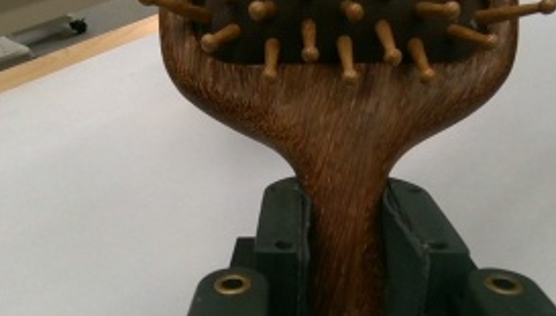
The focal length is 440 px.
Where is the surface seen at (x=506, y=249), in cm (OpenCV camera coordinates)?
(10.6, 4.2, 19.7)

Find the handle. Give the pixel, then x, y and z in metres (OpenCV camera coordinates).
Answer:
(345,282), at (0.013, 0.024, 0.083)

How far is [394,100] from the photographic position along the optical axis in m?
0.085

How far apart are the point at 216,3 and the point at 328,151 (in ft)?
0.118

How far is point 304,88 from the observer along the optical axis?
8.5cm

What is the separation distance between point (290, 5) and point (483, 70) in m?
0.040

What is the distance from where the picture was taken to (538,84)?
11.64 inches

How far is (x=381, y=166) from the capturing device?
0.287 ft

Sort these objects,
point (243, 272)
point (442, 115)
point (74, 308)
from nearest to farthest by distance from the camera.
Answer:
point (243, 272), point (442, 115), point (74, 308)

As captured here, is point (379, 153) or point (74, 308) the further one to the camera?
point (74, 308)

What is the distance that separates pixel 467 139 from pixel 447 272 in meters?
0.217

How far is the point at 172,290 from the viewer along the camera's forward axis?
7.96 inches

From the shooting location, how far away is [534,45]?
0.335 metres

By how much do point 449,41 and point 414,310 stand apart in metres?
0.051

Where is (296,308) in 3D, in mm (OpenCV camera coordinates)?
(3, 24, 69)

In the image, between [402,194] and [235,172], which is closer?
[402,194]

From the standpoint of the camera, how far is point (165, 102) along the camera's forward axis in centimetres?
33.1

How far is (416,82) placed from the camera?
8.5 centimetres
